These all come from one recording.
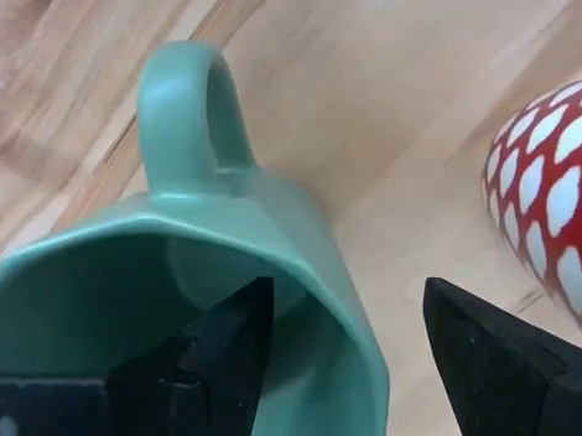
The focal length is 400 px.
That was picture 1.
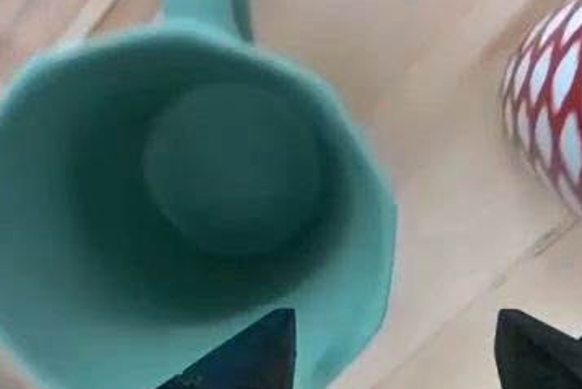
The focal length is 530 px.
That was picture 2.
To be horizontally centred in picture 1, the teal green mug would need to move right.
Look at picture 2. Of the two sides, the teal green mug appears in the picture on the left.
